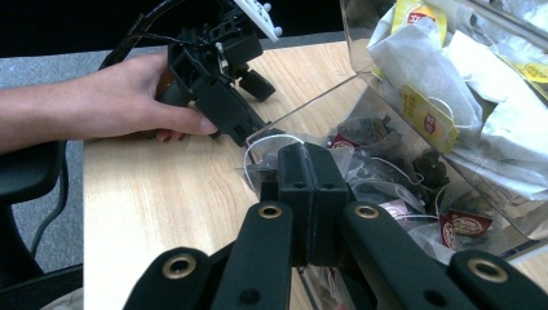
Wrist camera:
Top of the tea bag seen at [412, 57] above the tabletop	18.0 centimeters
